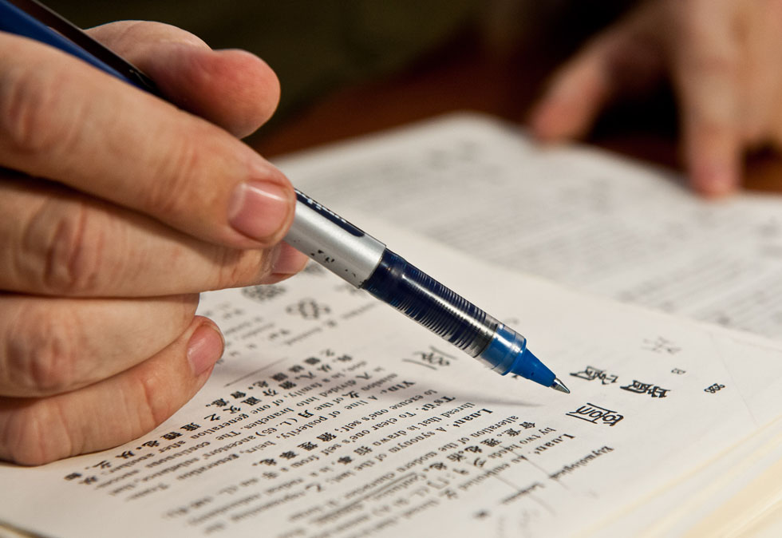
1. How wide is the translucent pen grip seen at column 431, row 304 where the fingers would close on it?
0.4 inches
2. Distance of the blue pen tip seen at column 532, row 369 from the lens?
9.9 inches
